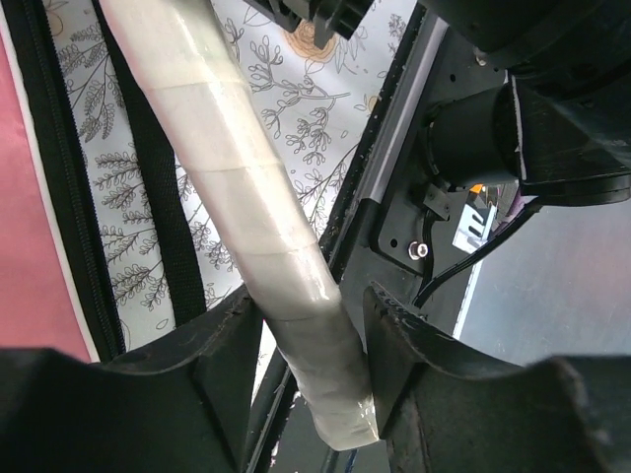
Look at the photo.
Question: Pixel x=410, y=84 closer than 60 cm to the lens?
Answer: Yep

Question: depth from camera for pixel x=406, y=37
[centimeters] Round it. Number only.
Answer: 29

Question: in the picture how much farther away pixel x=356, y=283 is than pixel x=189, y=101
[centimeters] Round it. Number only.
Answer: 17

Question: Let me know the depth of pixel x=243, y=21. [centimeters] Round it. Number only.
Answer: 22

